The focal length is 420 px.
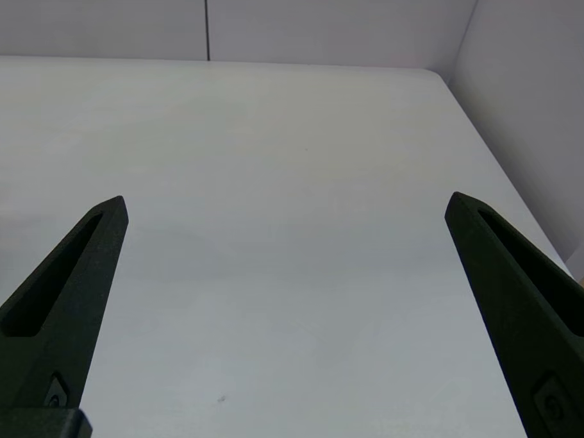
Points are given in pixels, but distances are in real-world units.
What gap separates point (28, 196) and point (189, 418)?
0.948ft

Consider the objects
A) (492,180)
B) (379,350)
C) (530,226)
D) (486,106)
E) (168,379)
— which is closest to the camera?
(168,379)

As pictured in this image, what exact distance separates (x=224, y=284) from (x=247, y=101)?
326mm

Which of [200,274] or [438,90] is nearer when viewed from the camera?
[200,274]

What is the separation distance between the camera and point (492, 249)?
0.339ft

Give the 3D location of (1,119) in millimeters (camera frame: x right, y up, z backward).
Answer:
(-377, 129, -497)

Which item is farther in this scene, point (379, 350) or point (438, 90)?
point (438, 90)

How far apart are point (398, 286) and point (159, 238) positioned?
21.1 cm

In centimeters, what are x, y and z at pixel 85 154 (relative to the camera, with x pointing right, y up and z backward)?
(-23.9, 7.5, -45.4)

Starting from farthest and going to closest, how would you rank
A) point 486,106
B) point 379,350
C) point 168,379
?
point 486,106 → point 379,350 → point 168,379

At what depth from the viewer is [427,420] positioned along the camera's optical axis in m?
0.271

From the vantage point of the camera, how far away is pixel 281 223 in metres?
0.396

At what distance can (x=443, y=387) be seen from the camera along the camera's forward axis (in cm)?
28.9

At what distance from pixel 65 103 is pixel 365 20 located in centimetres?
45.3

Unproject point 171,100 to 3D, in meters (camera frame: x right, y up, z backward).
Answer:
(-0.170, 0.166, -0.566)

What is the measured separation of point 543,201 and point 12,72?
29.29 inches

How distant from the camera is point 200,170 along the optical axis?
44.9 centimetres

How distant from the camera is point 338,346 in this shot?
0.303 meters

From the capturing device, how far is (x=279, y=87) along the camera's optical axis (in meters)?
0.618

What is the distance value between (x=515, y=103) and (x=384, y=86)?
0.593 feet

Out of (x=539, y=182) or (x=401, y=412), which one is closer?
(x=401, y=412)

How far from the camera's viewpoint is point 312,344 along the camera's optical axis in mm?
303

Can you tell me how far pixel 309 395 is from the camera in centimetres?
27.4
